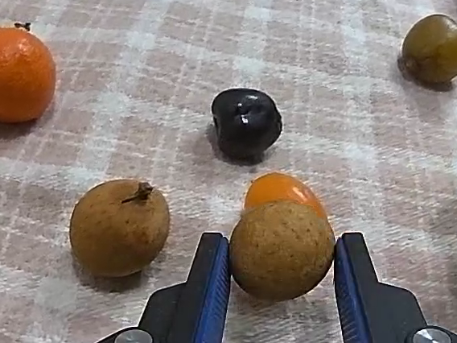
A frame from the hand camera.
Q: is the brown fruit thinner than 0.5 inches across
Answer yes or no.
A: No
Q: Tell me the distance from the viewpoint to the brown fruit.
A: 4.3 inches
